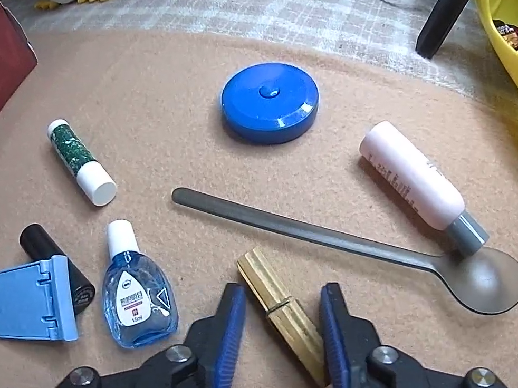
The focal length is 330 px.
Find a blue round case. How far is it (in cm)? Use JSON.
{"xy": [269, 101], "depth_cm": 15.4}
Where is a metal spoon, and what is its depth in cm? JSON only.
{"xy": [334, 241], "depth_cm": 13.4}
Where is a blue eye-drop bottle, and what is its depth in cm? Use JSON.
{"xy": [136, 296], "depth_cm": 11.3}
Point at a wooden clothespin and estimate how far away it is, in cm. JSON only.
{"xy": [280, 312], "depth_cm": 11.6}
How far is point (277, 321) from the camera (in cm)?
11.5
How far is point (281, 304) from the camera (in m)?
0.12
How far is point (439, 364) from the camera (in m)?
0.11
